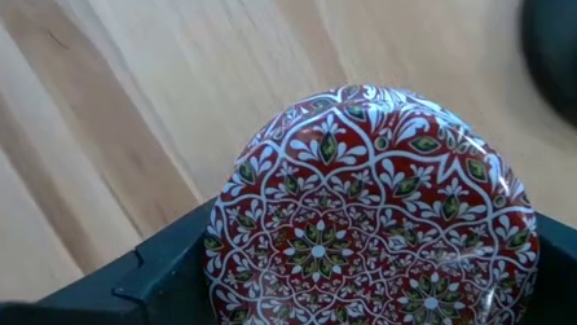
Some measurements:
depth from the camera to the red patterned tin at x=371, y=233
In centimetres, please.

7.1 centimetres

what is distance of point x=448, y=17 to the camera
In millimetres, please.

118 millimetres

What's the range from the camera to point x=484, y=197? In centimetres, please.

6.7 centimetres

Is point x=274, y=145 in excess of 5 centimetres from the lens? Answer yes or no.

Yes

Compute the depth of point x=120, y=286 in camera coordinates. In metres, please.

0.065 metres

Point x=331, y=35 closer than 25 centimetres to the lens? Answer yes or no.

Yes

